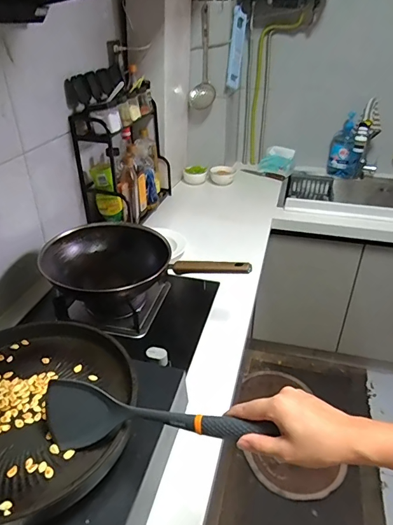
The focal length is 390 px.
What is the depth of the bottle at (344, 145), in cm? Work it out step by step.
Opposite edges: (352, 112), (340, 178)
Physical size ≈ 29.3 cm
Apparent size = √((352 − 340)² + (178 − 112)²) = 67 px
Distance from the camera = focal length × physical size ÷ apparent size = 390 × 29.3 ÷ 67 = 170.6 cm
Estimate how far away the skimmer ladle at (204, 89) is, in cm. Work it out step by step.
Opposite edges: (203, 4), (203, 110)
Physical size ≈ 39.3 cm
Apparent size = 110 − 4 = 106 px
Distance from the camera = focal length × physical size ÷ apparent size = 390 × 39.3 ÷ 106 = 144.6 cm
